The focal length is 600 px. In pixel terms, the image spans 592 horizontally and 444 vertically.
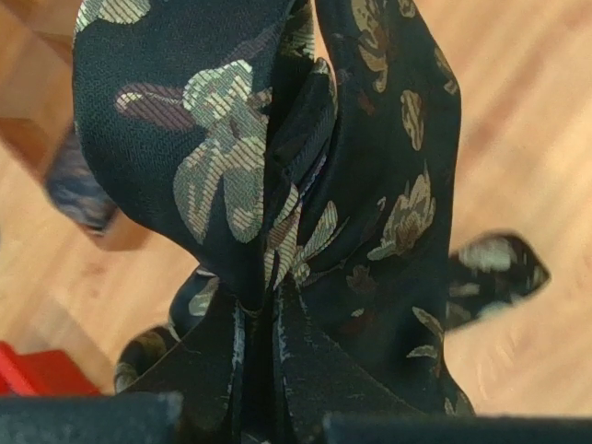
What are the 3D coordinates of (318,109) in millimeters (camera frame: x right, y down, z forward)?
(4, -21, 113)

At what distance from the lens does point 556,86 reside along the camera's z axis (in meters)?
0.365

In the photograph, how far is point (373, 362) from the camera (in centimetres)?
15.0

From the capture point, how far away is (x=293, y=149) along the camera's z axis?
10.9 cm

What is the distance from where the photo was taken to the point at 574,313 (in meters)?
0.362

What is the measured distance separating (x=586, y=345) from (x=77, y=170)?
0.351 metres

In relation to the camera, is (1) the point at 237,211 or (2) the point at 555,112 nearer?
(1) the point at 237,211

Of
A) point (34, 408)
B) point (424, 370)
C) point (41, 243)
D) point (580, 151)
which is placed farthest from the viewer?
point (41, 243)

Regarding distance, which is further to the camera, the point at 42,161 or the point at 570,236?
the point at 42,161

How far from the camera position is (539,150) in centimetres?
36.9

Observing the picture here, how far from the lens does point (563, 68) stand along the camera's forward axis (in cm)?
36.3

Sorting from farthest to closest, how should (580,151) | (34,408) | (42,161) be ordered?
(42,161), (580,151), (34,408)

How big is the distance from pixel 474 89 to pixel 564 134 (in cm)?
6.0

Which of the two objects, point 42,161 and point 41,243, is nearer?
point 42,161

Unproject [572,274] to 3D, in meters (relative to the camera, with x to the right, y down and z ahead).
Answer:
(0.163, 0.031, 0.362)

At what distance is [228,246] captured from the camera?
0.101 metres

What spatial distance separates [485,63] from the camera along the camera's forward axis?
0.381 m

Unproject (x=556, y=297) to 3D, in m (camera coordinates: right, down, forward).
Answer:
(0.155, 0.044, 0.365)

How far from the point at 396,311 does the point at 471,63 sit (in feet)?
0.895

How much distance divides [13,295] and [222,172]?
0.520 metres

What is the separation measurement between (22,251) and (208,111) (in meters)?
0.508

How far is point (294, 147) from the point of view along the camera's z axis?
0.109 m

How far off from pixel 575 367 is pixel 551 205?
9.6 cm
